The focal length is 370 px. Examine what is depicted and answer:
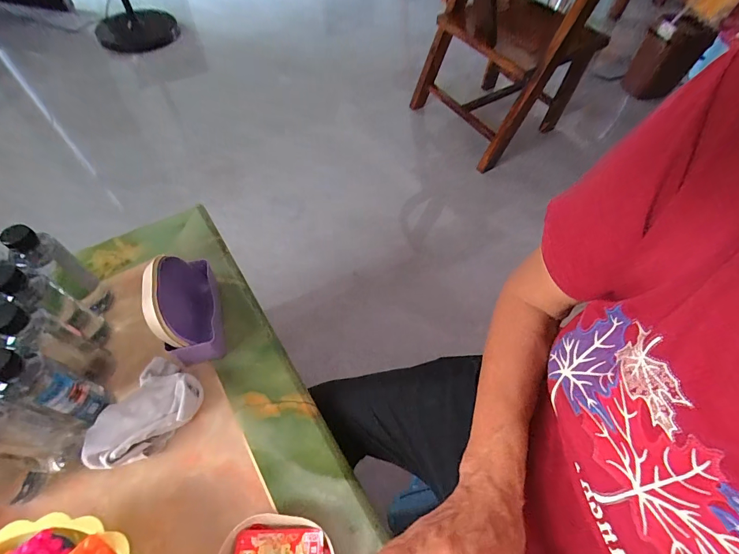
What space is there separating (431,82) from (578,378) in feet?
5.692

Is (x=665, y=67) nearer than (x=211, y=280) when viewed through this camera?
No

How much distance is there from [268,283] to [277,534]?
806mm

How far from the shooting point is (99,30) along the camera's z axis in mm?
1821

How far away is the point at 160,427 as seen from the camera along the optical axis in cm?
46.8

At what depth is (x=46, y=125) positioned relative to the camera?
1911 mm

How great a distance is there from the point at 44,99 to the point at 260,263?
1673 mm

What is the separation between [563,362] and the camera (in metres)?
0.281

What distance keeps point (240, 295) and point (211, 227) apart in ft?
0.553

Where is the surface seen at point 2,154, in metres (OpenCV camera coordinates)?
(-1.395, -0.464, 1.399)

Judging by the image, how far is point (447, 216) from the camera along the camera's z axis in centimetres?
169.0

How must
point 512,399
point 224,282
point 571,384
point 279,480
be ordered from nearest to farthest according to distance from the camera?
point 571,384 → point 512,399 → point 279,480 → point 224,282

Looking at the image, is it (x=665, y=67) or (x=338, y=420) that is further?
(x=665, y=67)

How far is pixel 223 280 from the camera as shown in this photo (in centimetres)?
62.5

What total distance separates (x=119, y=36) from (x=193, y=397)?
2.159 metres

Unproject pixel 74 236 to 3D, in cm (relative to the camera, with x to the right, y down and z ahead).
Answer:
(-108.1, -14.9, 134.8)

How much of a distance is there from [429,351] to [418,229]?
2.464 feet

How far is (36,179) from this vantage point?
119.3 cm

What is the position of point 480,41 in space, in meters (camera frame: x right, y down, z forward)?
(0.460, -0.976, 1.524)

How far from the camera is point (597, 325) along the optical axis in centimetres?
26.5

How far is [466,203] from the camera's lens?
5.461 feet

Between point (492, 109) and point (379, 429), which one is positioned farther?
point (492, 109)

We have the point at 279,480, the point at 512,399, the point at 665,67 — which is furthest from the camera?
the point at 665,67
